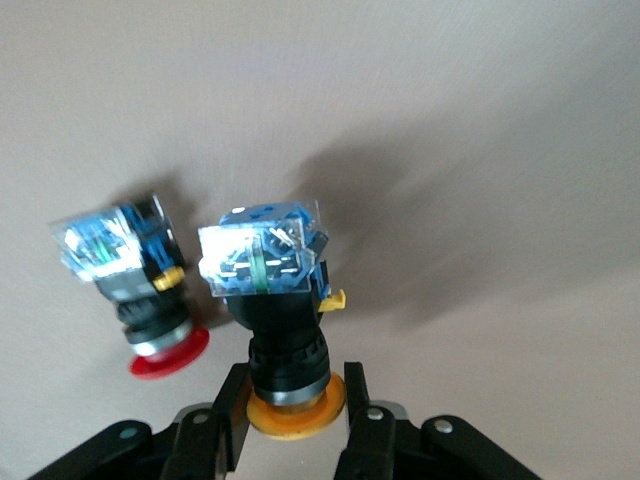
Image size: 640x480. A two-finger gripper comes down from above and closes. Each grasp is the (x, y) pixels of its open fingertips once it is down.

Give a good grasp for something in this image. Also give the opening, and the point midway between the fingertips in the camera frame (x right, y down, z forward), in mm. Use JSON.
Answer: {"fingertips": [[133, 354], [242, 314]], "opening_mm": 70, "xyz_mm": [-70, 48, 196]}

